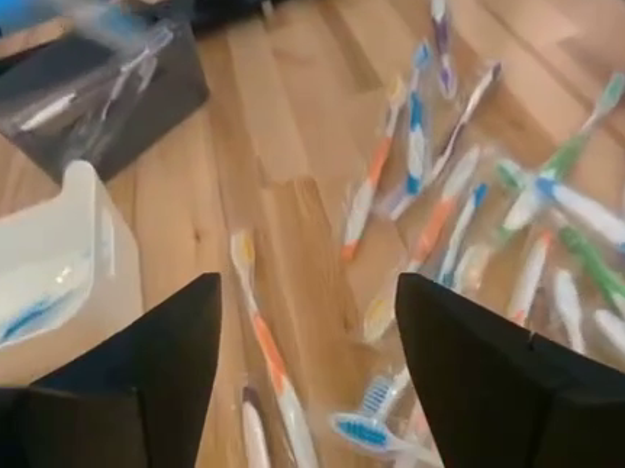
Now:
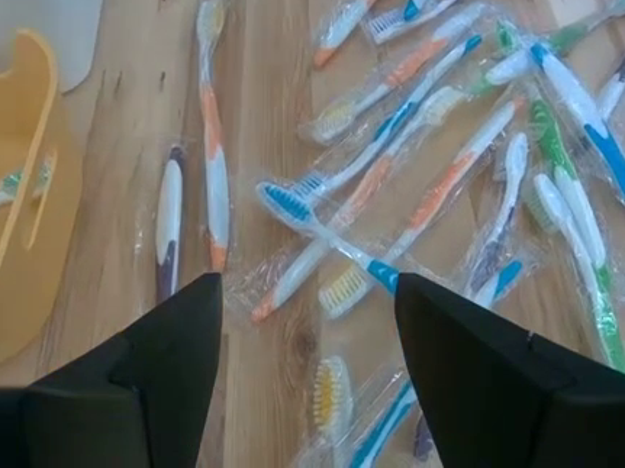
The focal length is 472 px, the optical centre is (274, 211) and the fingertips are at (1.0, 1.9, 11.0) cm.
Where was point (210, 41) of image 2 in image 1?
[248, 271]
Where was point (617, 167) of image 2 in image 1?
out of view
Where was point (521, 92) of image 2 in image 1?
[545, 227]
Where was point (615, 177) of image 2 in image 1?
out of view
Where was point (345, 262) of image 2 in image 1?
out of view
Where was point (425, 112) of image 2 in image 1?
[461, 278]
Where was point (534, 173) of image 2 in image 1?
[591, 310]
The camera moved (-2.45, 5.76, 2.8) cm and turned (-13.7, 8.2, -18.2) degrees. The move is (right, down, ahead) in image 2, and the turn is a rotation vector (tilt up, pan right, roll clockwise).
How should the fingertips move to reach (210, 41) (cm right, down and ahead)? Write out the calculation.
In image 1: (248, 271)
Lens distortion: small
Without the rotation = (248, 271) rotated by (13.7, -8.2, 18.2) degrees = (180, 137)
Disparity in y = 137 − 41 = 96 px
Pixels from centre = 137 − 211 = -74 px
Depth = (focal length × move down − pixels from centre × move ahead) ÷ disparity = (472 × 5.76 − (-74) × 2.8) ÷ 96 = (2718.72 − (-207.2)) ÷ 96 = 2925.92 ÷ 96 = 30.5 cm
Right of the camera = (x − centre x) × depth ÷ focal length = (210 − 274) × 30.5 ÷ 472 = -4.1 cm
Down from the camera = (y − centre y) × depth ÷ focal length = (41 − 211) × 30.5 ÷ 472 = -11.0 cm
From the fingertips = (right, down, depth) − fingertips = (-4.1, -11.0, 30.5) − (1.0, 1.9, 11.0) = (-5.1, -12.9, 19.5) cm
Between the fingers? no
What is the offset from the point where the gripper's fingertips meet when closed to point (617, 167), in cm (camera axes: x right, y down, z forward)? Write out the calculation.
In image 1: out of view, so can't triangulate
Depth ≈ 26.0 cm
Right of the camera ≈ 19.2 cm
Down from the camera ≈ -2.5 cm
From the fingertips = (right, down, depth) − fingertips = (19.2, -2.5, 26.0) − (1.0, 1.9, 11.0) = (18.2, -4.4, 15.0) cm
Between the fingers? no
